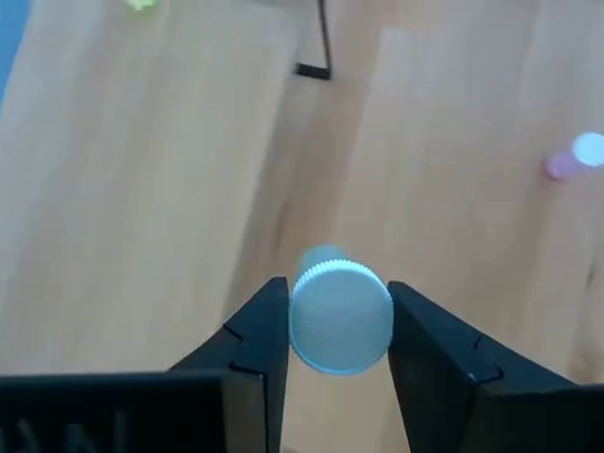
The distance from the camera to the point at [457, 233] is 381 mm.
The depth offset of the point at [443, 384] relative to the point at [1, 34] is -1361 mm.
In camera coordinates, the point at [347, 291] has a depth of 92 mm.
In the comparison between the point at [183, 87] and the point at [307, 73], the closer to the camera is the point at [183, 87].
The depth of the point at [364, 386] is 378 mm.
